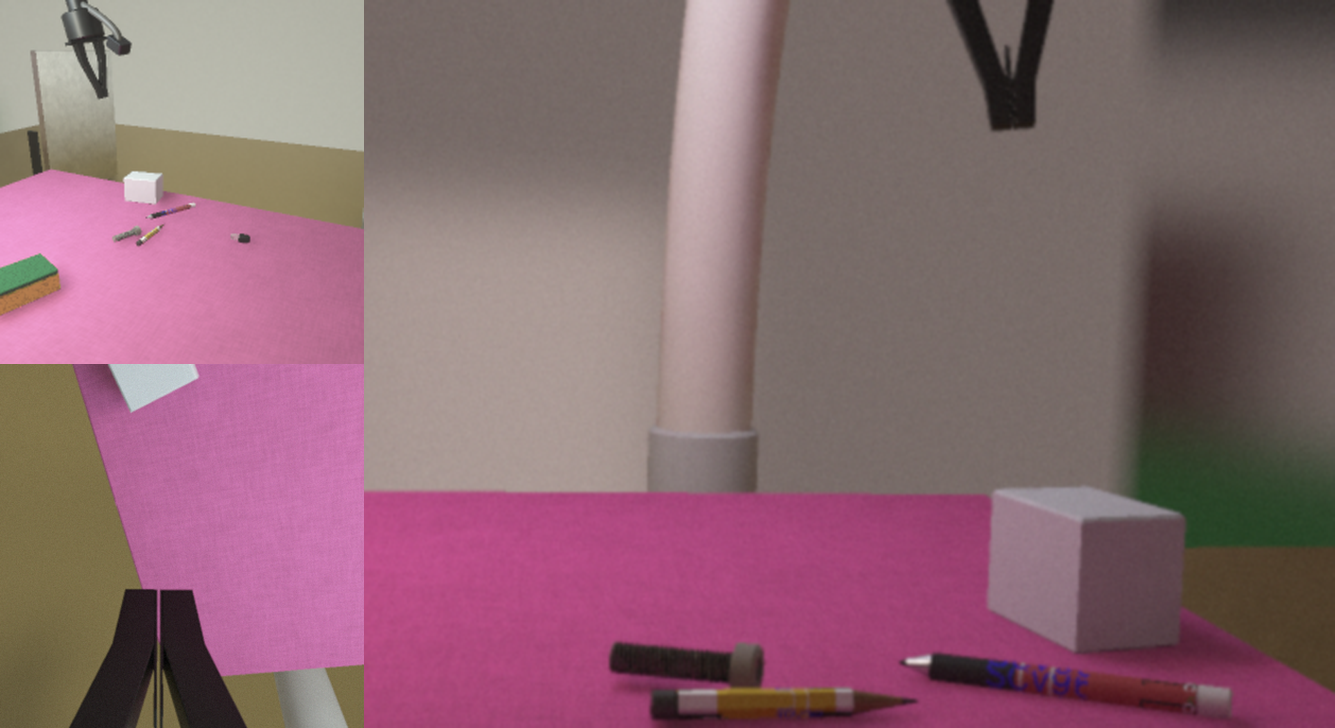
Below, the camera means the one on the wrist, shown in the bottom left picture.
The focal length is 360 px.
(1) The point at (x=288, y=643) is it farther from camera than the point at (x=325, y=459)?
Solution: yes
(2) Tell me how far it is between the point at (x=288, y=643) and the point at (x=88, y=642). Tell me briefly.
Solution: Around 1327 millimetres, point to point.
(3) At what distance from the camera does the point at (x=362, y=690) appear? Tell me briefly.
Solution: Somewhere near 1591 millimetres.
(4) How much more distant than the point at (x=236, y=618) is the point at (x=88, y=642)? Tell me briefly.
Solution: The gap is 1180 millimetres.
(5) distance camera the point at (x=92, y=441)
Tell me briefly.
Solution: Approximately 1187 millimetres.
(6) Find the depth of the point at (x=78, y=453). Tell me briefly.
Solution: Close to 1207 millimetres.
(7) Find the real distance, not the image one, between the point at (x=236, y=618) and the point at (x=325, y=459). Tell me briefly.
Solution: About 183 millimetres.
